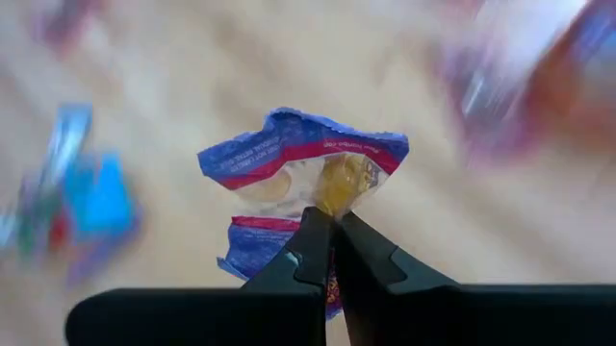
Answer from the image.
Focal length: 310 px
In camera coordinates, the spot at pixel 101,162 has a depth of 273 mm.
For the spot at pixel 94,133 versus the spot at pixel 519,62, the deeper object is the spot at pixel 94,133.
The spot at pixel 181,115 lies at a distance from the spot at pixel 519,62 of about 293 mm.
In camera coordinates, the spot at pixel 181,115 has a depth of 289 mm.
